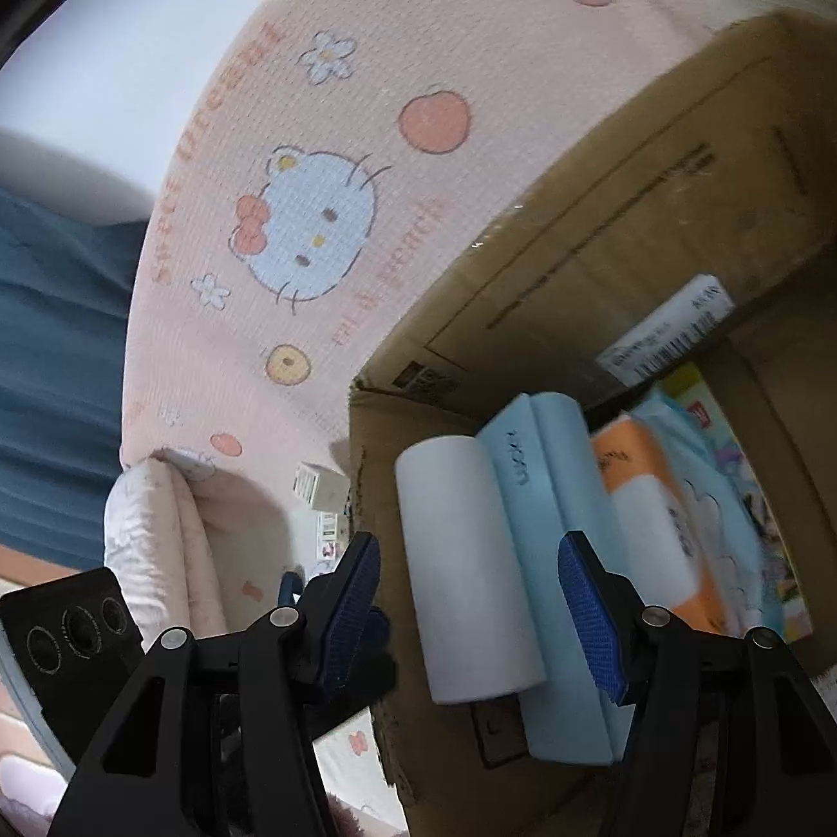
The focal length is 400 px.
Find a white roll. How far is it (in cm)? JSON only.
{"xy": [476, 623], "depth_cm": 12.9}
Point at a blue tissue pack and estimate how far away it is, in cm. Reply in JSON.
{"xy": [536, 443], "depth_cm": 16.6}
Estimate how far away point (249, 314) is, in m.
0.419
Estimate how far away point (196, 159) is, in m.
0.267
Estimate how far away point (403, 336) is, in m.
0.185
